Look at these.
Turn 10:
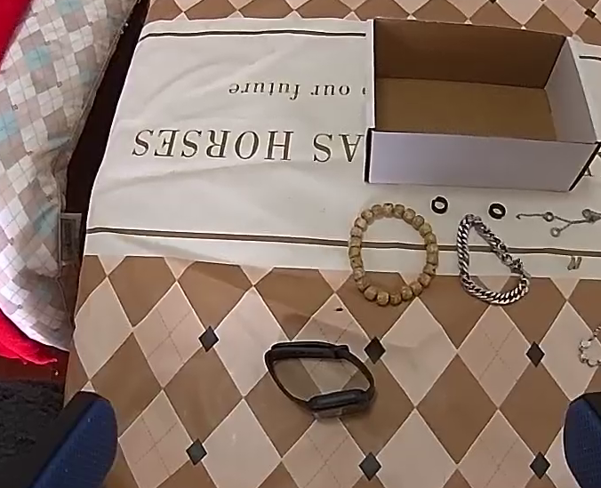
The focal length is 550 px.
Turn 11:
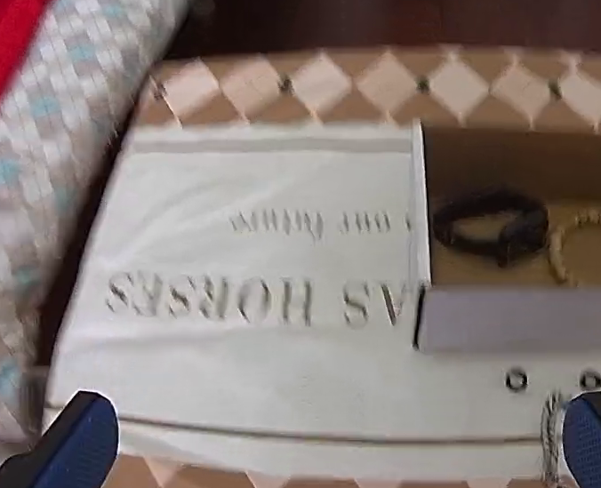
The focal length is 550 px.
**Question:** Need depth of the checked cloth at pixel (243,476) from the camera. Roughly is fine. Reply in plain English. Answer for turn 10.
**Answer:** 14 in, roughly.

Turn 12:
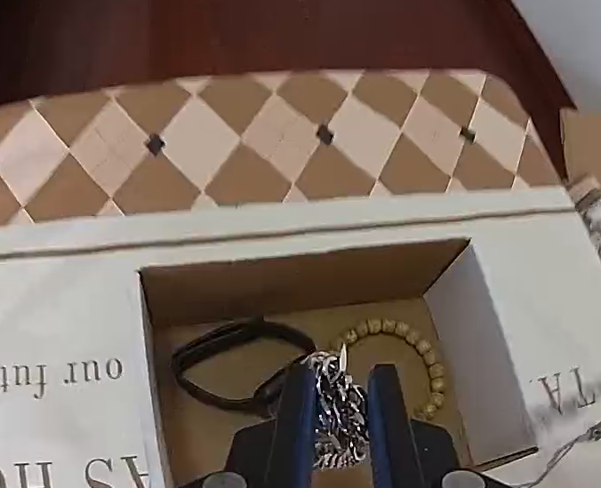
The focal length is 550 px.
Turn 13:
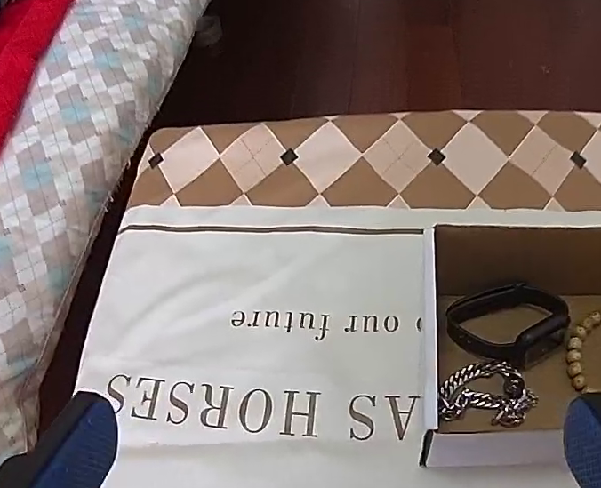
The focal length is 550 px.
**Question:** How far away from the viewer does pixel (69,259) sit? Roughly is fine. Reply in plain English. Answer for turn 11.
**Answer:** 19 in, roughly.

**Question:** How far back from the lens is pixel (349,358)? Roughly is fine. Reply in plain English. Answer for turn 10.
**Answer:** Pixel (349,358) sits about 15 in away.

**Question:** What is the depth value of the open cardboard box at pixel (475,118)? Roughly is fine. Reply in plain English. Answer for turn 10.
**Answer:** It's roughly 18 in from the lens.

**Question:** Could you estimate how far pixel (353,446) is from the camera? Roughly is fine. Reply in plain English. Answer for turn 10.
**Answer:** Roughly 14 in from the viewpoint.

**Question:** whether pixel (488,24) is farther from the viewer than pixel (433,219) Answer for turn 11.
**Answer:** yes

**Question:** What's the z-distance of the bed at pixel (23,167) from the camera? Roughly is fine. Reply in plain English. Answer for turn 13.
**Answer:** Roughly 19 in from the viewpoint.

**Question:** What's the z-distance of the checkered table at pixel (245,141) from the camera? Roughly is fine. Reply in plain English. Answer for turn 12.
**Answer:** 15 in.

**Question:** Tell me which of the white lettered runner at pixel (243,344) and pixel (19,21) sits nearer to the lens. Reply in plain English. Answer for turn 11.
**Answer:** The white lettered runner at pixel (243,344) is in front.

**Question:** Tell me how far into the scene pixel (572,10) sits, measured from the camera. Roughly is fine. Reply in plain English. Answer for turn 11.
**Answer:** The depth is 51 in.

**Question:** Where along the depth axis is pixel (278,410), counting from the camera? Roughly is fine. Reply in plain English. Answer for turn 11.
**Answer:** Depth: 12 in.

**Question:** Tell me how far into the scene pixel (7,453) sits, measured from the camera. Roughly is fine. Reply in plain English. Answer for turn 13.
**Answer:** About 14 in from the camera.

